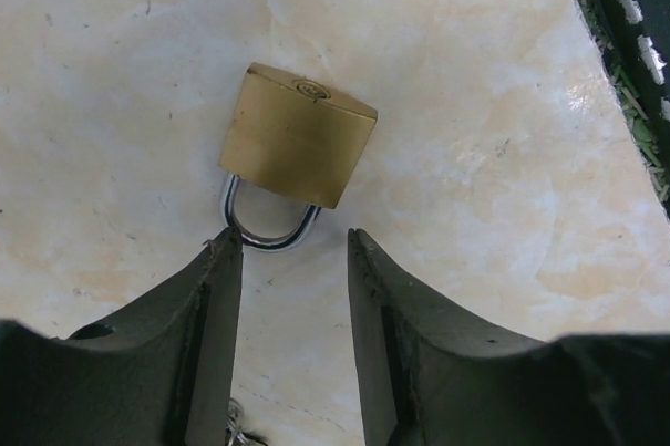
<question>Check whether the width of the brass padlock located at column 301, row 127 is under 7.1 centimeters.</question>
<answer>yes</answer>
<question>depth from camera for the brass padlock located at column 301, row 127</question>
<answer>approx. 12.5 centimeters</answer>
